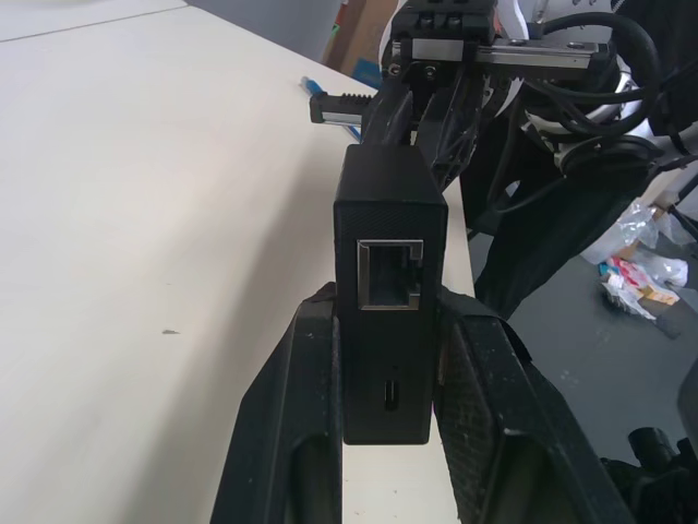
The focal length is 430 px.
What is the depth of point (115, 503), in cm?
14.1
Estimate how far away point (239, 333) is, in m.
0.21
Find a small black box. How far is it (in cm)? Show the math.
Position in the image: (389, 284)
Edge pixels: (338, 294), (436, 294)
Size in the image = 436 − 338 = 98 px
Actual size ≈ 1.8 cm
Depth = focal length × actual size / size in the image = 430 × 1.8 / 98 = 7.9 cm
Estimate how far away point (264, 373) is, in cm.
6.8
